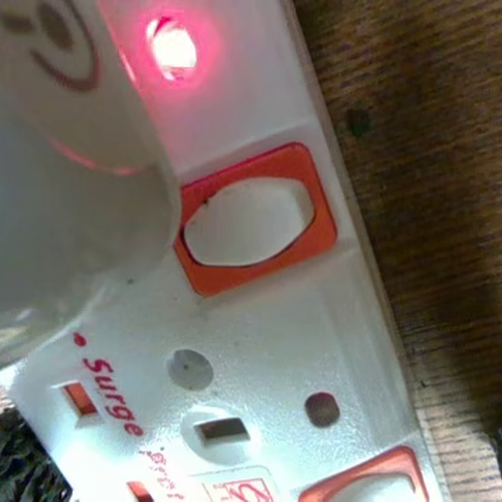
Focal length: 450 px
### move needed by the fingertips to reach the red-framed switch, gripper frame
Left: 0.2 in; up: 1.9 in; back: 0.6 in

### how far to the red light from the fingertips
2.9 in

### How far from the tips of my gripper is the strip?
0.8 in

